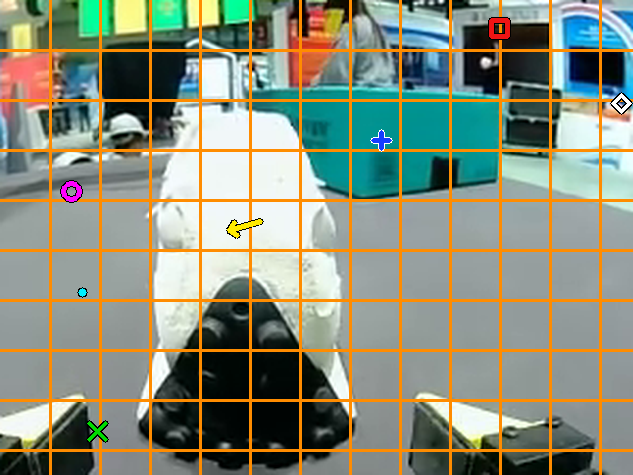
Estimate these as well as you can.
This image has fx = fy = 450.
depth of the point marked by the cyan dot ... 300 millimeters
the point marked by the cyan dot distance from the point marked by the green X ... 160 millimeters
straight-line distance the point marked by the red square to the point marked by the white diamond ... 2631 millimeters
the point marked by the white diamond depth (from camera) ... 5614 millimeters
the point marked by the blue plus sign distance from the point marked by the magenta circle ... 476 millimeters
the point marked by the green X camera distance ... 168 millimeters
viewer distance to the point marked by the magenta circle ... 638 millimeters
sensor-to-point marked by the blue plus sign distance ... 565 millimeters
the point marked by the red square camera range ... 7110 millimeters
